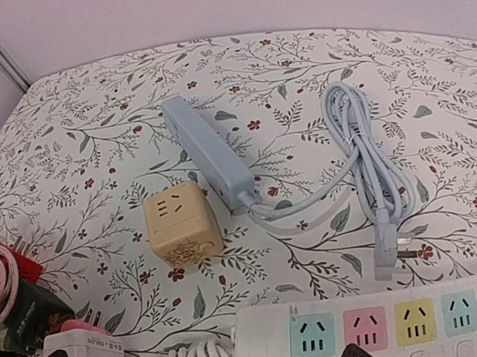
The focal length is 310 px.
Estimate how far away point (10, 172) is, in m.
0.512
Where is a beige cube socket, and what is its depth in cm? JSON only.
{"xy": [182, 225], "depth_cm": 26.3}
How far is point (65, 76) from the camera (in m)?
0.633
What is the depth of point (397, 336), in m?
0.188
